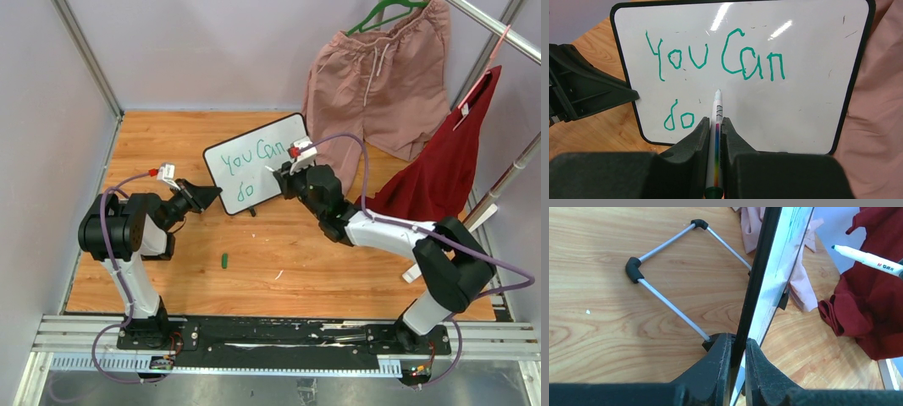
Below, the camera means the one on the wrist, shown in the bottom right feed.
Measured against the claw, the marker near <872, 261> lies right.
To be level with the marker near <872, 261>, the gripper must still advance 0.10 meters.
